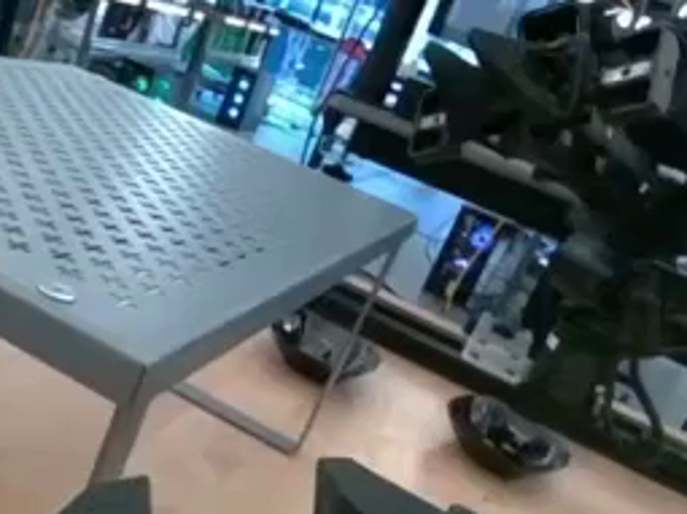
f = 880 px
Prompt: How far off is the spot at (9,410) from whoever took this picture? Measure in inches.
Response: Measured from the camera, the spot at (9,410) is 16.1 in away.

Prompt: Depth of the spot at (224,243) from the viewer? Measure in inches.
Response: The spot at (224,243) sits 10.8 in from the camera.

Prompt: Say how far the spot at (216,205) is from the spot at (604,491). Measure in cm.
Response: The distance separating the spot at (216,205) and the spot at (604,491) is roughly 46.8 cm.

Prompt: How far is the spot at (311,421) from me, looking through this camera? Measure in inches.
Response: The camera is separated from the spot at (311,421) by 21.4 in.

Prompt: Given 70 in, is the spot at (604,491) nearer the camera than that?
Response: Yes

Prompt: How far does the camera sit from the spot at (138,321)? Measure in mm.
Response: Measured from the camera, the spot at (138,321) is 194 mm away.

